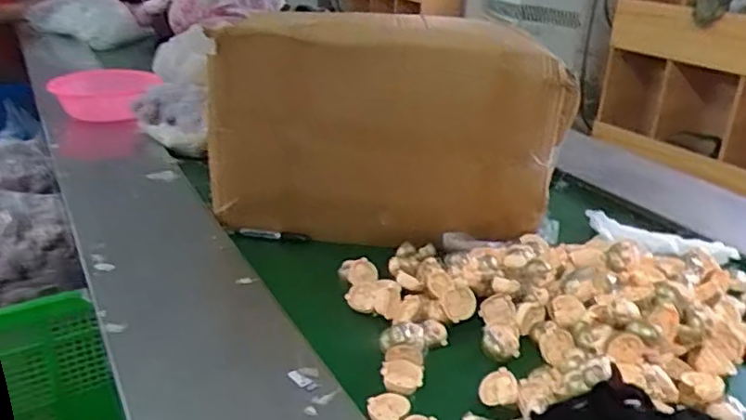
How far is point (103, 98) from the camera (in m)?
1.570
